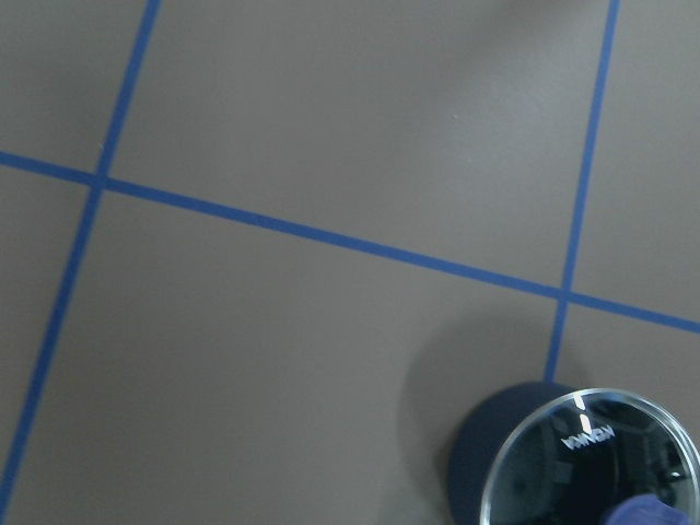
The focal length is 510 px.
Not the pixel distance, the real one: how far is the spot at pixel <333, 319> from the spot at pixel <201, 195> (m)?
Answer: 0.146
Measure how far the spot at pixel <368, 238> and the spot at pixel <503, 60> are from each other. In m, please.
Answer: 0.205
What's the camera's distance to the spot at pixel <100, 173> (m)?
Answer: 0.394
How far back from the lens is the spot at pixel <201, 195> (m)?
Answer: 0.406
Checking: how far is the spot at pixel <333, 319> from my camera right now (m)?
Answer: 0.416
How far away does the spot at pixel <368, 238> sit from the point where this was shot (m)?
Answer: 0.425
